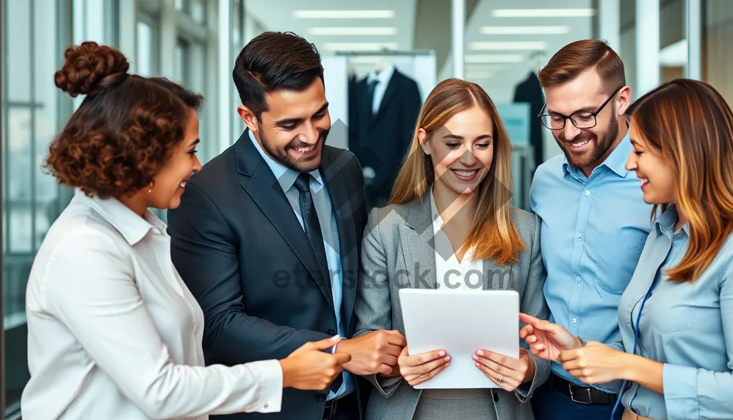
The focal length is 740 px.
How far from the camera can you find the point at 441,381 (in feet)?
6.67

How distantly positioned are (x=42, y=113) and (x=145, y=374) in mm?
3579

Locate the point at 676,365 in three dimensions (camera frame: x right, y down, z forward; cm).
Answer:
(71, 36, 168)

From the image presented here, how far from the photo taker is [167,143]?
1634 mm

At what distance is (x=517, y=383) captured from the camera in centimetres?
198

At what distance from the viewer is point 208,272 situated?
82.9 inches

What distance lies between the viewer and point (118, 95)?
158 cm

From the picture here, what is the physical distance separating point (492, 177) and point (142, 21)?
3.84 meters

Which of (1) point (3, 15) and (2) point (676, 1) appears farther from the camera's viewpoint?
(2) point (676, 1)

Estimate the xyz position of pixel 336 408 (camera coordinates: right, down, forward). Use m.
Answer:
(-0.09, 0.60, 2.28)

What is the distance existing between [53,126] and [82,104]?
138 inches

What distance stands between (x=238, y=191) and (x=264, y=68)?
37cm

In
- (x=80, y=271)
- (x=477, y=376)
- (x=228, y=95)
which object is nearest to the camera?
(x=80, y=271)

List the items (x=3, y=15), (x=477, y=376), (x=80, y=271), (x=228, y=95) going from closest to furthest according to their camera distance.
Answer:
(x=80, y=271), (x=477, y=376), (x=3, y=15), (x=228, y=95)

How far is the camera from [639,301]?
1.83 m

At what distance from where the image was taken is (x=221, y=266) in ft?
6.92

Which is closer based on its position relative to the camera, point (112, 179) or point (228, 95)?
point (112, 179)

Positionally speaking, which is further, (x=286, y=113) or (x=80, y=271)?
(x=286, y=113)

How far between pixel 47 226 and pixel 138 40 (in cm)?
152

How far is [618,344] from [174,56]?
13.9 feet

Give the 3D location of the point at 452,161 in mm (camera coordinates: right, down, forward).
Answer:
(255, -143, 2190)

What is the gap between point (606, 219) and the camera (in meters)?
2.20

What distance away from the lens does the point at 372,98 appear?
4.81 meters
